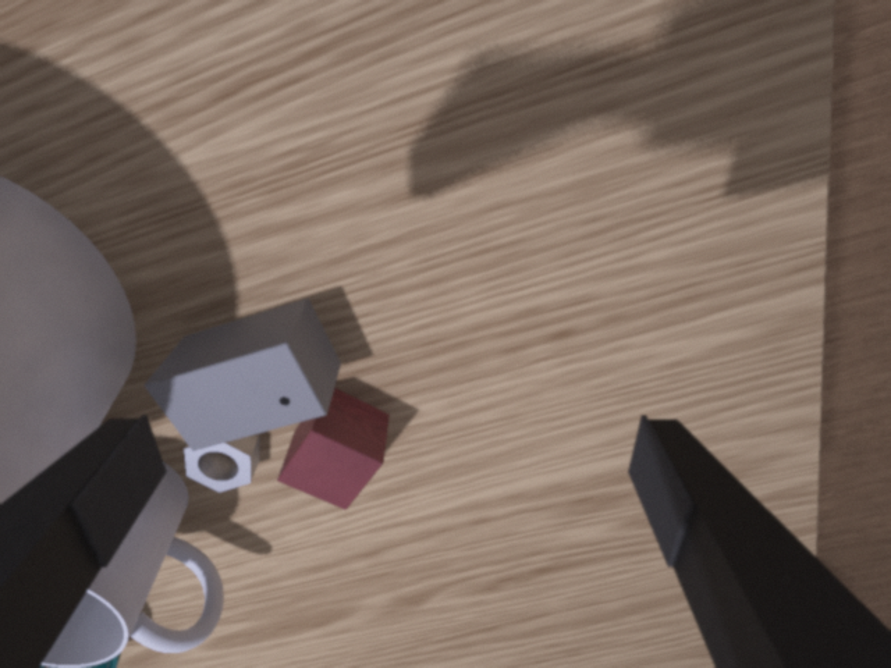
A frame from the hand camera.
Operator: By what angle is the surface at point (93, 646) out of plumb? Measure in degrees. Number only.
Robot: 2
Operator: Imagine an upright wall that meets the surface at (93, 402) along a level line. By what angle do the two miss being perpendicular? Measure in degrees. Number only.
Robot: 83
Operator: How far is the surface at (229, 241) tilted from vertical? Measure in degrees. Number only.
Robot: 90
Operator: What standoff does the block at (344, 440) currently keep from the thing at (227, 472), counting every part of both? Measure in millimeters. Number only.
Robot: 19
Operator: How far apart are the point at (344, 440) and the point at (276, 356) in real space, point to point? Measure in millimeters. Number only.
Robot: 54
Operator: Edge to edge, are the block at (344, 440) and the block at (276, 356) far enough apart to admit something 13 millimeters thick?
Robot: no
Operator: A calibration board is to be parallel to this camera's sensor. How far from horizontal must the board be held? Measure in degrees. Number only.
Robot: 30
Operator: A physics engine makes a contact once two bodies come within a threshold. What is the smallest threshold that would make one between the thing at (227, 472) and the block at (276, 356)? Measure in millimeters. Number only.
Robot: 13
